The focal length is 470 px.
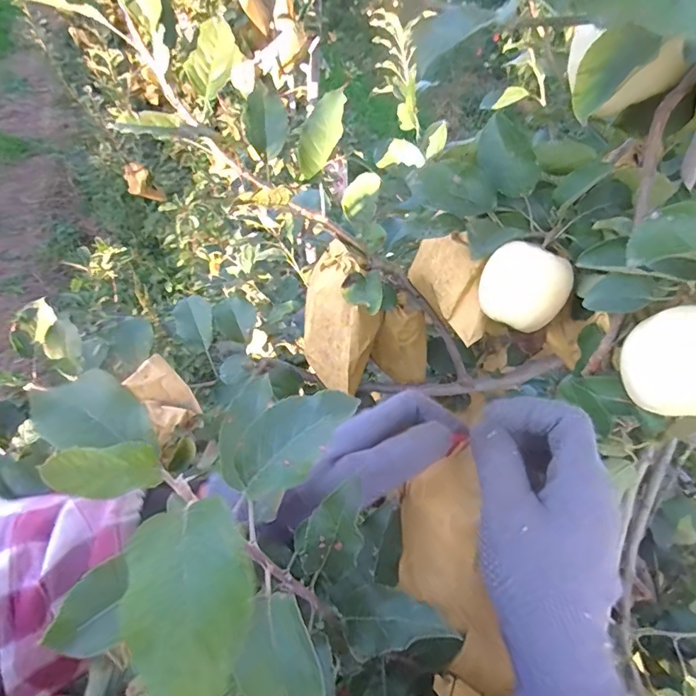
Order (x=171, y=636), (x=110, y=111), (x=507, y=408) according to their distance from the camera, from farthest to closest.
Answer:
(x=110, y=111)
(x=507, y=408)
(x=171, y=636)

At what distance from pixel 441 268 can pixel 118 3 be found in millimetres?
346

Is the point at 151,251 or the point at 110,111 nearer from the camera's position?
the point at 110,111

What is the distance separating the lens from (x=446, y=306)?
425 millimetres

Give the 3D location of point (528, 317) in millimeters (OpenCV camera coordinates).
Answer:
(142, -24, 370)

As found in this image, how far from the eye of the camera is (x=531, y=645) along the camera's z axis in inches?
7.80

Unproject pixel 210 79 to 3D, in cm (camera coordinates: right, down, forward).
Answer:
(-12.2, -23.7, 41.6)

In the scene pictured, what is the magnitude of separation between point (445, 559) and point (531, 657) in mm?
77

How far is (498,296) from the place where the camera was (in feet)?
1.235

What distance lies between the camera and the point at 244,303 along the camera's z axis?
0.492 meters

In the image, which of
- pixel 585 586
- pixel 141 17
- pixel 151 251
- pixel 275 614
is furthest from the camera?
pixel 151 251

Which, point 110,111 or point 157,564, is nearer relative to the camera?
point 157,564

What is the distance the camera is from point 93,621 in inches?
6.14

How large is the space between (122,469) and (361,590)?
142 millimetres

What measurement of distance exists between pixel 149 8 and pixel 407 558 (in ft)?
1.526

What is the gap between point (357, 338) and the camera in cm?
43.2

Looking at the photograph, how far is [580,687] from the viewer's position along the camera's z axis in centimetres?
18.4

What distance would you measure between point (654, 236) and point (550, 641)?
0.185 metres

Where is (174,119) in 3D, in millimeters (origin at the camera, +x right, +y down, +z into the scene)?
(-158, -208, 429)

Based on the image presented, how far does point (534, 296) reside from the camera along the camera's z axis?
36.4 centimetres

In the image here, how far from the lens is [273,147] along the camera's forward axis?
0.448 metres

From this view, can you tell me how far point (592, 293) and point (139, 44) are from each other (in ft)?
1.414

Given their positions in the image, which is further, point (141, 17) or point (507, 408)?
point (141, 17)
